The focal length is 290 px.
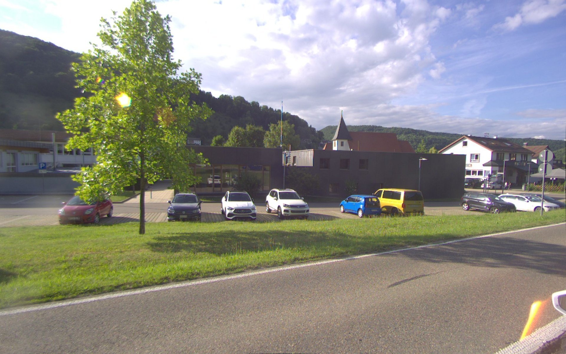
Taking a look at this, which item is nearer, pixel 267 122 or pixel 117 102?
pixel 117 102

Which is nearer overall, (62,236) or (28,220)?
(62,236)

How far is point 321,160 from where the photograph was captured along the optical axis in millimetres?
37207

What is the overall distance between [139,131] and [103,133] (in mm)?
1160

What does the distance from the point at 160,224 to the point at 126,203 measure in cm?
1112

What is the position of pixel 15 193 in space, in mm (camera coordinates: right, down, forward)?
(-23865, 1171, 25680)

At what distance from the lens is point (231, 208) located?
16.8 metres

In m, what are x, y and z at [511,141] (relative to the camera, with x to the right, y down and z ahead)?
(52.05, -8.41, 66.90)

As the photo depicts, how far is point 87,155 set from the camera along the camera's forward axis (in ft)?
142

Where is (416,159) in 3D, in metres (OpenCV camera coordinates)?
(16.59, -2.45, 36.74)

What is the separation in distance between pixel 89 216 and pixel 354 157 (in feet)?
88.1

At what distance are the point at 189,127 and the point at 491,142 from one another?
225 feet

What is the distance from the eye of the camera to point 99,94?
9358 mm

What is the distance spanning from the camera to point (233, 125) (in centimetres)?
5945

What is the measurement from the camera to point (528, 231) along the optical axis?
8.64 meters

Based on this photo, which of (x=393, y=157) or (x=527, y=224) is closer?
(x=527, y=224)

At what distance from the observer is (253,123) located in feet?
258

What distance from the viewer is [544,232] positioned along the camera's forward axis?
8.39 meters

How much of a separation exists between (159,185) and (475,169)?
59376 millimetres

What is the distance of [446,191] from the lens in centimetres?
3852

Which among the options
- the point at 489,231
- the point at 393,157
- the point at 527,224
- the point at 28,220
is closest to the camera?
the point at 489,231

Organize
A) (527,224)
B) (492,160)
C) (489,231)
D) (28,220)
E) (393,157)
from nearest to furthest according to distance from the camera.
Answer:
(489,231) → (527,224) → (28,220) → (393,157) → (492,160)

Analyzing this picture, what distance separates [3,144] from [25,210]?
18.6 m
